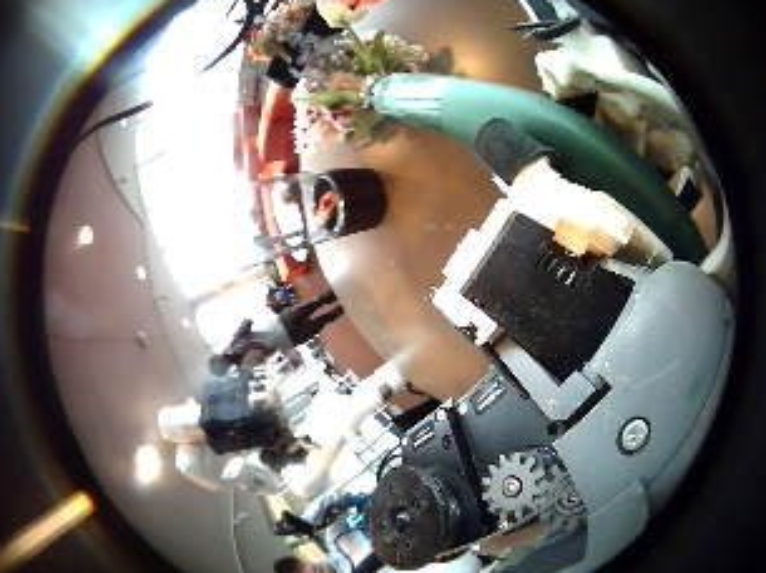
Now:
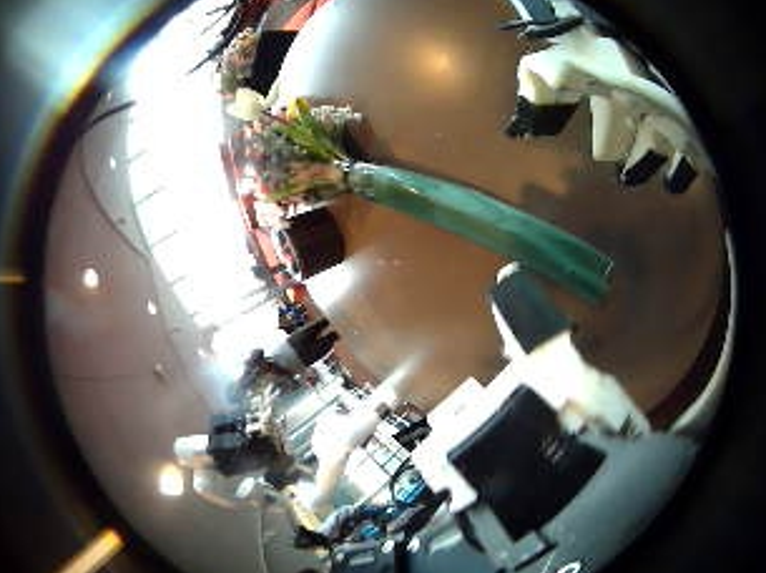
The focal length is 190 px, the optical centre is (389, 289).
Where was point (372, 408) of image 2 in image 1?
[375, 388]
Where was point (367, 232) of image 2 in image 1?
[417, 196]
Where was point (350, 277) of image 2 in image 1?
[381, 244]
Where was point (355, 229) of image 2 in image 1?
[401, 193]
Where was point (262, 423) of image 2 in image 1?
[268, 392]
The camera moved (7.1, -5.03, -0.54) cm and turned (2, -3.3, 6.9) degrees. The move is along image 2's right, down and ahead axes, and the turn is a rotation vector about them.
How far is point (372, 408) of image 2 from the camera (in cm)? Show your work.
In image 1: (375, 388)
Lens distortion: too large to triangulate
Depth ≈ 52.3 cm
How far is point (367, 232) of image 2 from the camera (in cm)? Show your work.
In image 1: (417, 196)
Lens distortion: small
With the camera's turn undone = (417, 196) rotated by (-2, 3.3, -6.9) degrees = (417, 200)
Parallax in x = 417 - 367 = 50 px
Pixels from centre = 417 - 389 = 28 px
Depth = (focal length × move right - pixels from centre × move ahead) / parallax = (190 × 7.1 - 28 × (-0.54)) / 50 = (1349 - (-15.12)) / 50 = 1364.12 / 50 = 27.3 cm
